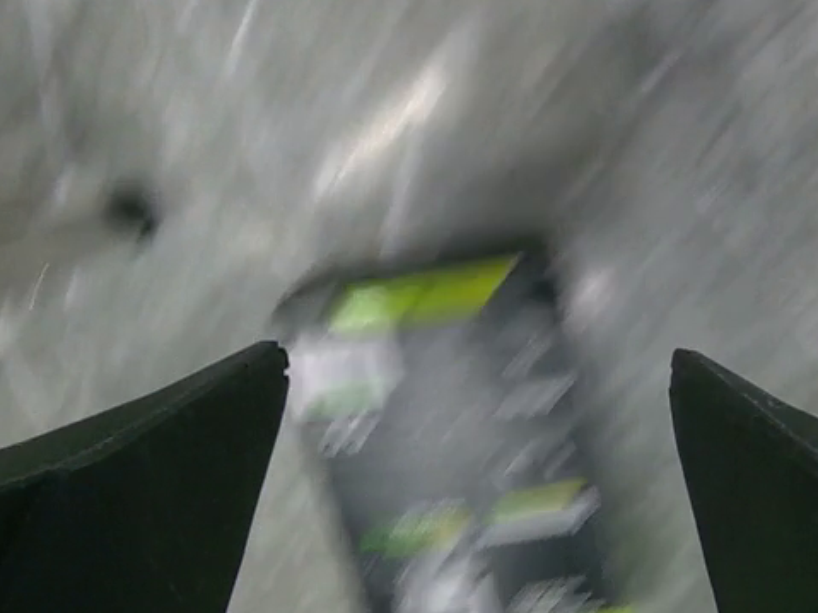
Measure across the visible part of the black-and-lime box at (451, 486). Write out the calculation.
True span ≈ 8.8 cm
Edges: (339, 510), (588, 458)
Span in the image = √((588 - 339)² + (510 - 458)²) = 254 px
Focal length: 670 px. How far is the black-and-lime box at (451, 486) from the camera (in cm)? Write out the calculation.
Distance = focal length × true span / span in the image = 670 × 8.8 / 254 = 23.2 cm
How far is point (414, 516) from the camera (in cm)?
23.2
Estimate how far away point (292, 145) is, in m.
0.254
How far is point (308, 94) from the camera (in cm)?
24.8
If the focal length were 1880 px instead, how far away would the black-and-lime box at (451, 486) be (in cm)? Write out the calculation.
Distance = focal length × true span / span in the image = 1880 × 8.8 / 254 = 65.1 cm
